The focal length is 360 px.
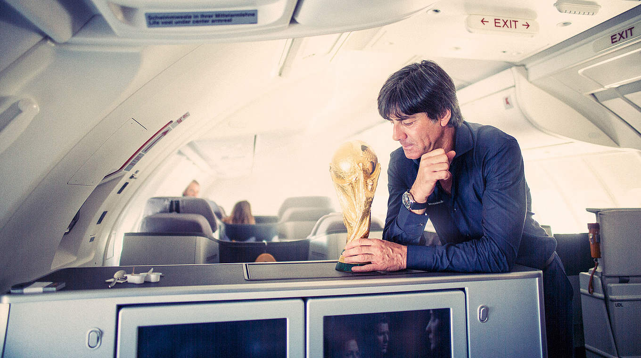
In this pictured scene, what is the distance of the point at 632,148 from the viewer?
153 inches

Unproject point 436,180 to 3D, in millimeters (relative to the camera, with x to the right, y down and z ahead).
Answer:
(354, 4, 1099)

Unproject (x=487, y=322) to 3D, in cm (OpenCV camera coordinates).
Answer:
(48, 41, 103)

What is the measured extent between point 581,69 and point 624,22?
63 cm

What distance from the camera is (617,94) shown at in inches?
142

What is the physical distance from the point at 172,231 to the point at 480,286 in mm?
2803

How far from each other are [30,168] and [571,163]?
6.23 meters

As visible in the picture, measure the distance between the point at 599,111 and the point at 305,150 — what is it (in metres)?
8.01

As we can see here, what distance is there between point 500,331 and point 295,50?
7.76 ft

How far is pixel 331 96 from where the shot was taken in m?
5.20

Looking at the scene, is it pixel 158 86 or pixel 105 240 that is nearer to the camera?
pixel 158 86

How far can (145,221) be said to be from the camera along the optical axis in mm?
3209

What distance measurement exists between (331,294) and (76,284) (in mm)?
677

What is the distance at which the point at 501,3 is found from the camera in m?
2.71

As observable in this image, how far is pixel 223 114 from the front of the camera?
372 cm

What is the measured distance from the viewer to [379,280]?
987 mm

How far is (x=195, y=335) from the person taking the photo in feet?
2.86

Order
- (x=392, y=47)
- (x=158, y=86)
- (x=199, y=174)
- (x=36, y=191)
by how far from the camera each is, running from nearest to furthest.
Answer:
1. (x=36, y=191)
2. (x=158, y=86)
3. (x=392, y=47)
4. (x=199, y=174)

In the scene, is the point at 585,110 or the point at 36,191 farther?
the point at 585,110

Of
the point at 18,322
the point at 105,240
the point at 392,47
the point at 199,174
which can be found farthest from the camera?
the point at 199,174

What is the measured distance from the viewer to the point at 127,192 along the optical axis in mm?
2908

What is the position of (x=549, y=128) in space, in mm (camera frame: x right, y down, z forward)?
(2457, -544, 3857)

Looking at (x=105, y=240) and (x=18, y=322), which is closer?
(x=18, y=322)
